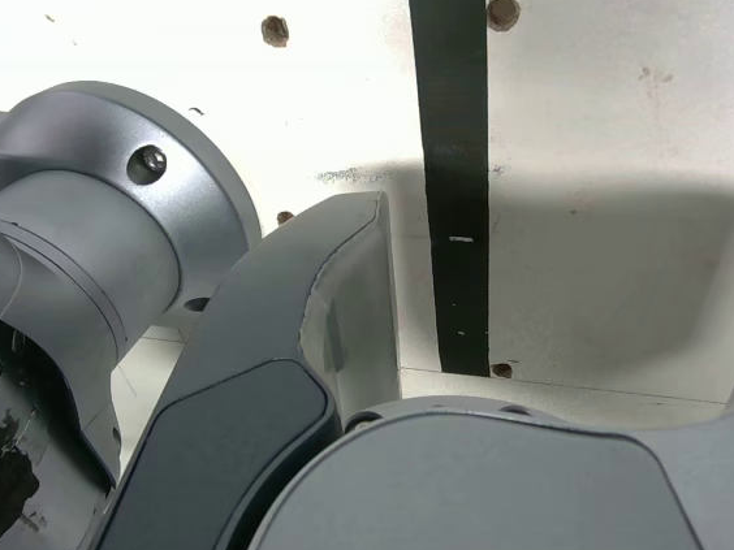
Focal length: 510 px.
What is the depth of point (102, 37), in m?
0.160
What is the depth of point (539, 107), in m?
0.142
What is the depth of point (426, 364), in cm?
21.4
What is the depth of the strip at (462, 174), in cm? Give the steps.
True span ≈ 1.9 cm
Opposite edges: (425, 175), (487, 174)
Span in pixels = √((487 − 425)² + (175 − 174)²) = 62 px
Depth = focal length × true span ÷ span in pixels = 510 × 1.9 ÷ 62 = 15.6 cm
